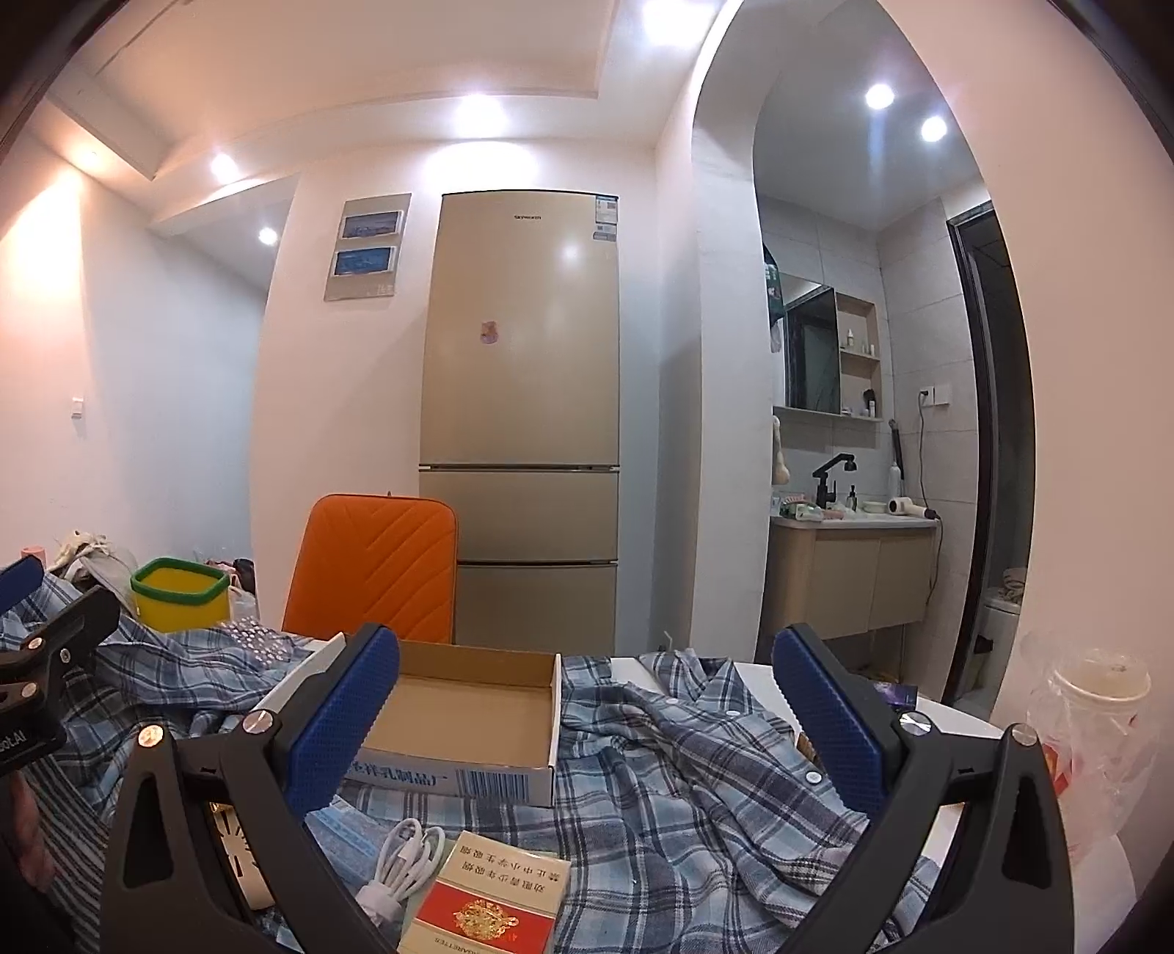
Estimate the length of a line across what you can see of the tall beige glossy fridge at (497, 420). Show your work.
Real size ≈ 50.7 cm
Edges: (422, 419), (618, 423)
Size in the image = √((618 - 422)² + (423 - 419)²) = 196 px
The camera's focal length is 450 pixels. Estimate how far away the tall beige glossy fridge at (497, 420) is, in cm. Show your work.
Depth = focal length · real size / size in the image = 450 · 50.7 / 196 = 116.4 cm
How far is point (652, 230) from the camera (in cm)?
165.0
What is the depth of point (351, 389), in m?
1.543
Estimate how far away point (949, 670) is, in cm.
133.1
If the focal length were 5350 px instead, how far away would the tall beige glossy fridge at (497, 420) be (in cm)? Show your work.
Depth = focal length · real size / size in the image = 5350 · 50.7 / 196 = 1383.9 cm
